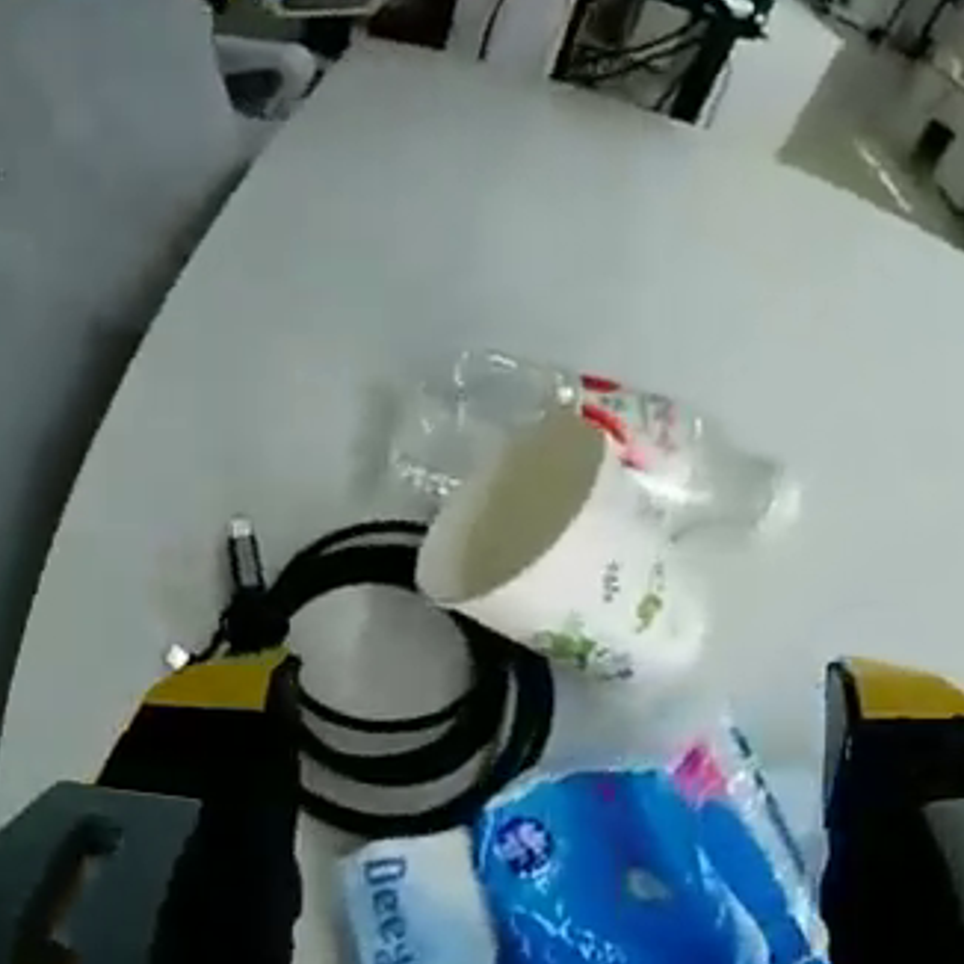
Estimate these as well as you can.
### Left or right: which direction should I push the bottle at pixel (x=699, y=477) to widen its gap from the photo's centre line?
right

### Under the convention that brightness falls off with distance from the lens in a depth image, which object shows up more brightly, the bottle at pixel (x=699, y=477) or the blue tissue pack at pixel (x=616, y=929)?
the blue tissue pack

### If I tell you to grab whichever is farther right in the image, which do you take, the bottle at pixel (x=699, y=477) or the white paper cup at pixel (x=548, y=545)?
the bottle

### A robot must accept the correct claim about distance to the camera. Which does it accept: the bottle at pixel (x=699, y=477) is nearer or the white paper cup at pixel (x=548, y=545) is nearer?
the white paper cup is nearer

